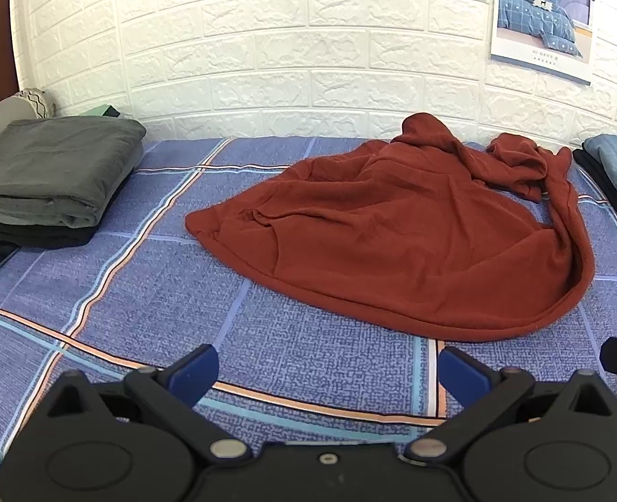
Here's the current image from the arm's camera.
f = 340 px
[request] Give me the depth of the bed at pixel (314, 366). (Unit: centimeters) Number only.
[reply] 23.8
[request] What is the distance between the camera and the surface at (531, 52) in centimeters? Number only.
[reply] 45.0
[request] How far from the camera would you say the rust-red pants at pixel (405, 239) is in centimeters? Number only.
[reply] 31.9
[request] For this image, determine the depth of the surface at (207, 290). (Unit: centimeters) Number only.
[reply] 30.4
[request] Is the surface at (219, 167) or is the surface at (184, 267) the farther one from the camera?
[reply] surface at (219, 167)
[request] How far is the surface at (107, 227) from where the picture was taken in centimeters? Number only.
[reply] 39.7
